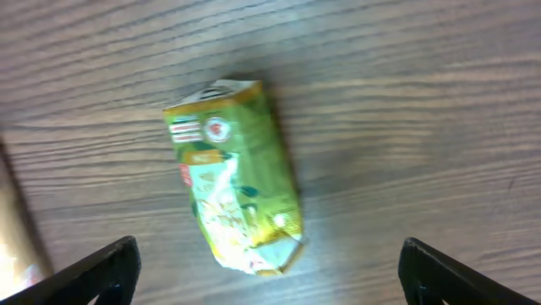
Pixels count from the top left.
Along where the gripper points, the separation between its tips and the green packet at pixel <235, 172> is 0.070 m.
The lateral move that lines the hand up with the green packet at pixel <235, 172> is 0.020 m to the left.
